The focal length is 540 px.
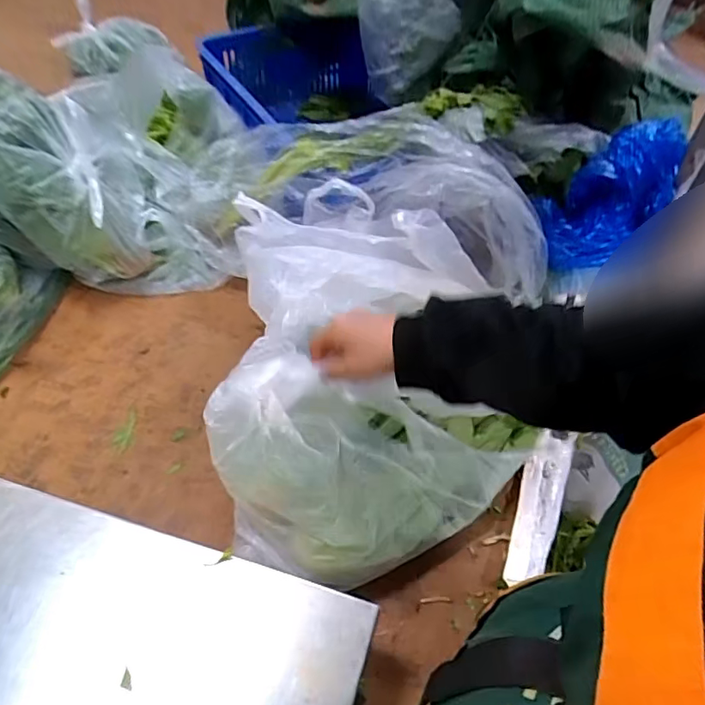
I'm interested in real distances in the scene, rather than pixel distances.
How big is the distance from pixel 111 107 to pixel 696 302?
88.7 centimetres

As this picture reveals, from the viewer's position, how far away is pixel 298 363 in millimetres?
569

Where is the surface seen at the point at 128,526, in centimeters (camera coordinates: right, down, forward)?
(-20.9, 16.3, 50.3)

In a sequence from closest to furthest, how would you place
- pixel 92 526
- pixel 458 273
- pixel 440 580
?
1. pixel 92 526
2. pixel 440 580
3. pixel 458 273

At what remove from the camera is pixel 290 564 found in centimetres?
56.7

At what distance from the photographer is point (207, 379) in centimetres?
79.3

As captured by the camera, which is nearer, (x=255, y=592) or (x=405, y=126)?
(x=255, y=592)

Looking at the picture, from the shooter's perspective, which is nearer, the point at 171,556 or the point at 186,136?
the point at 171,556

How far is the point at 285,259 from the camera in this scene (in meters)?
0.708

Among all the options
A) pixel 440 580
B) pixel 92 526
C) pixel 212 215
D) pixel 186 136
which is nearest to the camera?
pixel 92 526

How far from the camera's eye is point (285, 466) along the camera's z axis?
52.0cm

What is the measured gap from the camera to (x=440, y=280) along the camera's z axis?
2.518 ft

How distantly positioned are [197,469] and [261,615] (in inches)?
10.07

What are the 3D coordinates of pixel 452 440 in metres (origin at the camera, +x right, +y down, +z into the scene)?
(0.118, 0.105, 0.634)

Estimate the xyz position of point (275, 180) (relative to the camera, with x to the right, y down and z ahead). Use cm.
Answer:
(-12.6, -28.0, 89.0)

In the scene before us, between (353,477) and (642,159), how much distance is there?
0.628 m

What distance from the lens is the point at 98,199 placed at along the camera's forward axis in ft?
2.572

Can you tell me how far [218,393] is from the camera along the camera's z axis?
56.9 cm

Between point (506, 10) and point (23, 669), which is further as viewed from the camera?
point (506, 10)

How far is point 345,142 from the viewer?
2.798ft

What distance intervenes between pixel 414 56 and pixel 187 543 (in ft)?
3.399

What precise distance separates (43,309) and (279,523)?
1.809 ft

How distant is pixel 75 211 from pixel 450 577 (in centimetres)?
69.8
